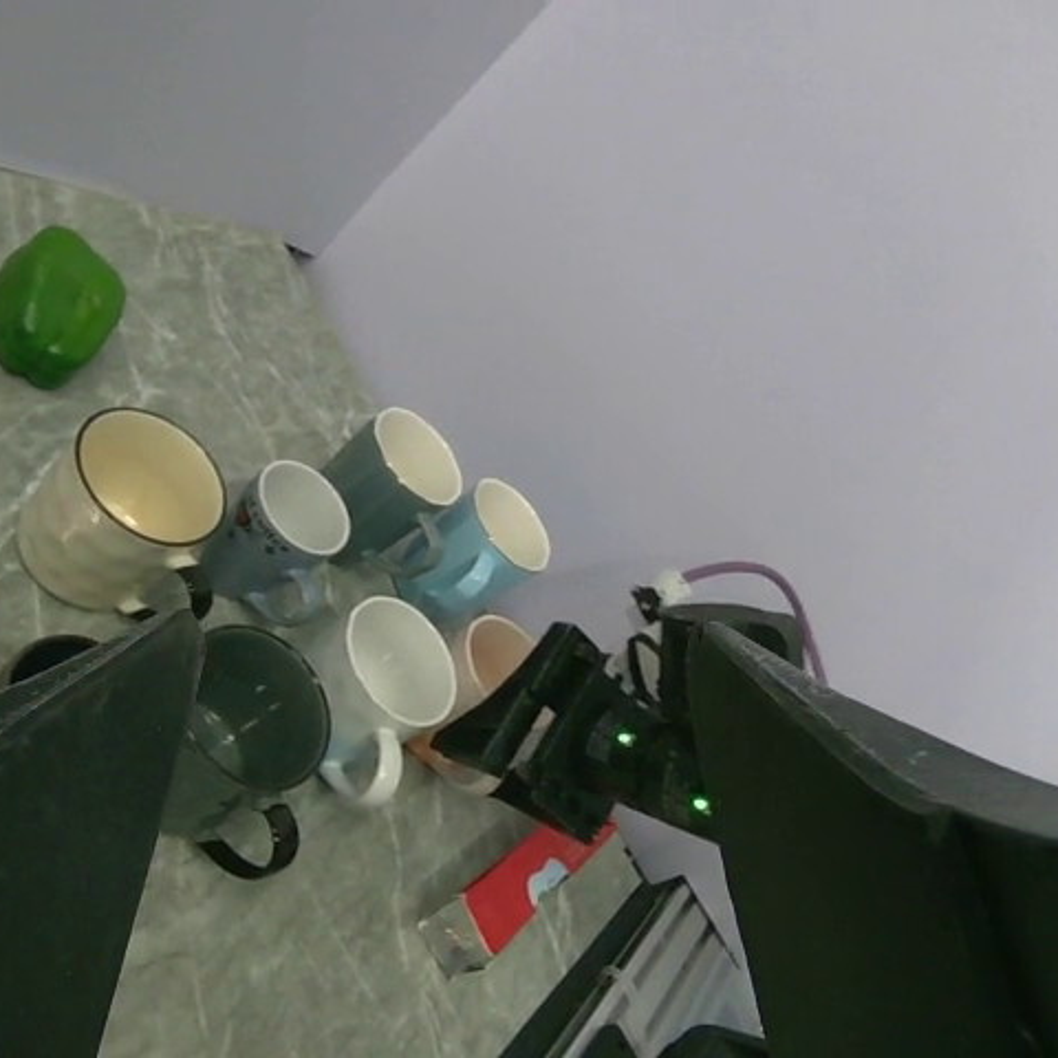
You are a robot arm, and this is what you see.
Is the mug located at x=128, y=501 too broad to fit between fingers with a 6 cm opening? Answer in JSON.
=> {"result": true}
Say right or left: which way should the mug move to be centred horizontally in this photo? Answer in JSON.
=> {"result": "right"}
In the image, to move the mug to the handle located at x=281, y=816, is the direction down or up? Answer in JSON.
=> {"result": "down"}
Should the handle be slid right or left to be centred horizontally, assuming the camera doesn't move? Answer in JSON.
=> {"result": "right"}
